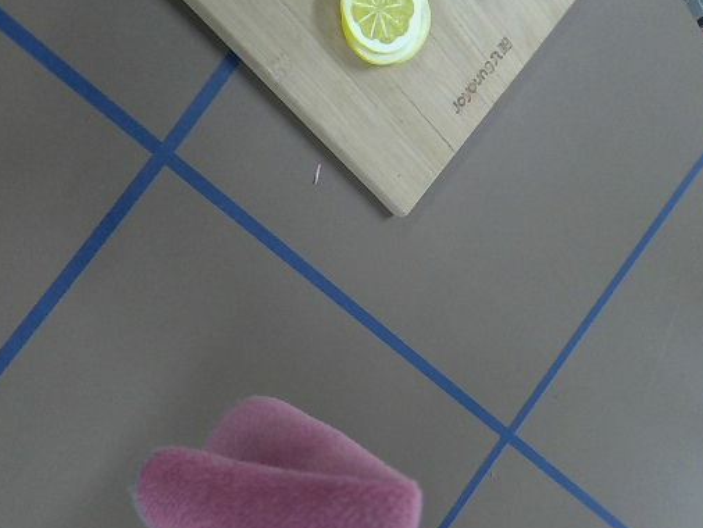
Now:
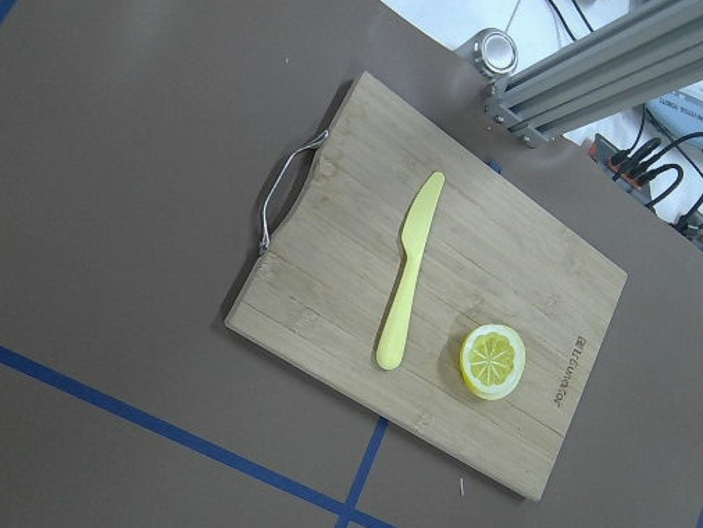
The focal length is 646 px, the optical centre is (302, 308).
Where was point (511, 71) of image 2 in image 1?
out of view
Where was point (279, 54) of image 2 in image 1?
out of view
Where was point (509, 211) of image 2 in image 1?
out of view
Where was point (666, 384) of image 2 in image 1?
[596, 143]
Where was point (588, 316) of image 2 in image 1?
[522, 16]
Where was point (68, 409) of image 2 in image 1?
out of view
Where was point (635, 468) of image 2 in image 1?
[532, 226]
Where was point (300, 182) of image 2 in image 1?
out of view
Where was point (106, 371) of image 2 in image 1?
out of view
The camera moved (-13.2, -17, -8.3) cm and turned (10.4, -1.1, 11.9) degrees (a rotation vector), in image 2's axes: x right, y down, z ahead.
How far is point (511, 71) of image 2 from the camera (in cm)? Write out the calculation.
Match in image 1: out of view, so can't triangulate
Depth ≈ 67.7 cm
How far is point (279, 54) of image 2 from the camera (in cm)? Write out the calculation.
Match in image 1: out of view, so can't triangulate
Depth ≈ 51.9 cm
